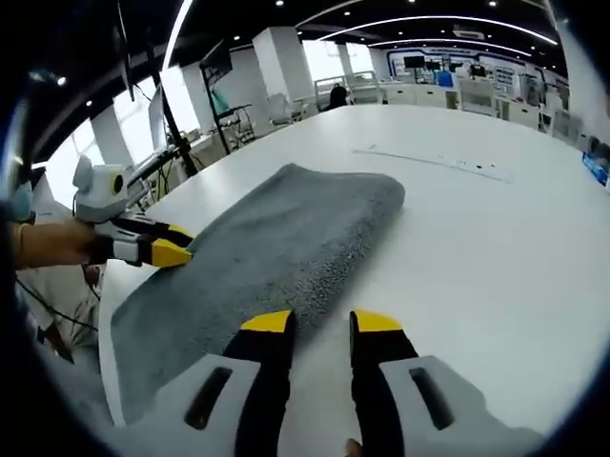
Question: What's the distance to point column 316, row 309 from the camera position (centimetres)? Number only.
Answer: 12.3

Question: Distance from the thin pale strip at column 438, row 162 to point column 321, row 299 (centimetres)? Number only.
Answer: 27.2

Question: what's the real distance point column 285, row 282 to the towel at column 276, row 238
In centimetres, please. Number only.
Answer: 5.1

